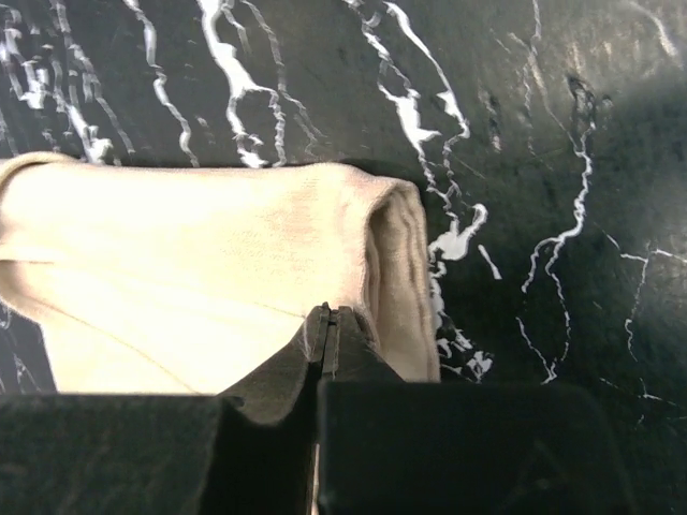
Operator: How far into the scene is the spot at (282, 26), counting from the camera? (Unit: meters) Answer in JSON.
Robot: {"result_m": 0.153}
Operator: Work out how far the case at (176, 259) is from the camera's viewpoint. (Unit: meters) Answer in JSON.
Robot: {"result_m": 0.192}
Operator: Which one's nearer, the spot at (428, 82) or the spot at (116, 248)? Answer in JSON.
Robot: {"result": "spot at (428, 82)"}
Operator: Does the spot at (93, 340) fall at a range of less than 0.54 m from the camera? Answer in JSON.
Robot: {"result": true}
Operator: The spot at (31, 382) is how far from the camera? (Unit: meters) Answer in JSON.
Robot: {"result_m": 0.336}
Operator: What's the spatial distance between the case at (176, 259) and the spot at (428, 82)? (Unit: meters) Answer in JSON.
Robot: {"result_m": 0.121}
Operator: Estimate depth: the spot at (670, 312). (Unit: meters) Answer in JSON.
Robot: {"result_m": 0.116}
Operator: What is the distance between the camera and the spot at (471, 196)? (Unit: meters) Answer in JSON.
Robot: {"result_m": 0.135}
